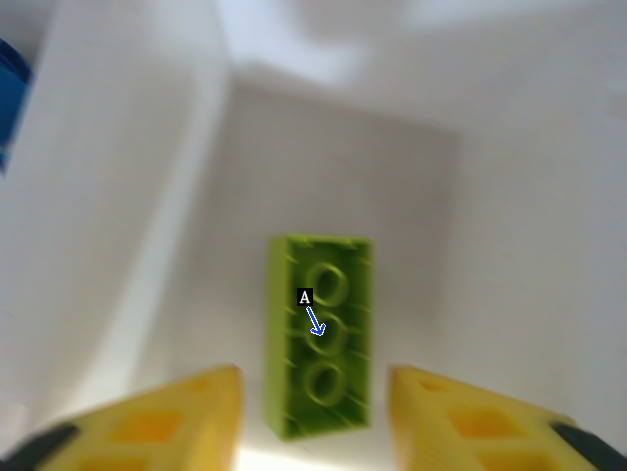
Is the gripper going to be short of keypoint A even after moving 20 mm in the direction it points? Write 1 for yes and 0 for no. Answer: 1
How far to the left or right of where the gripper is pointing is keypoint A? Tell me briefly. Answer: Estimate: 2 mm to the right.
